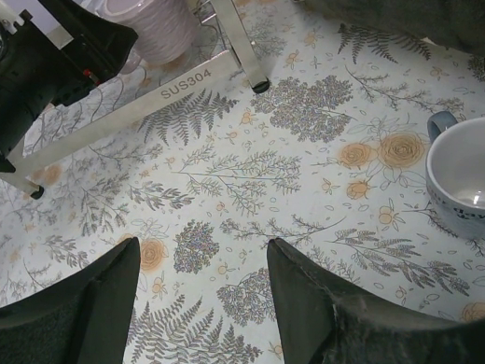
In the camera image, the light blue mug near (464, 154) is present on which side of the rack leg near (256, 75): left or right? right
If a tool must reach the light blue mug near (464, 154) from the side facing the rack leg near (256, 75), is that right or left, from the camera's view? left
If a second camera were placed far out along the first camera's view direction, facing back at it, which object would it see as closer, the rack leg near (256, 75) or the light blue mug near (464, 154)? the rack leg
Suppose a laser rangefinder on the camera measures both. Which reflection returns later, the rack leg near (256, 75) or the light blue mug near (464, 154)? the rack leg
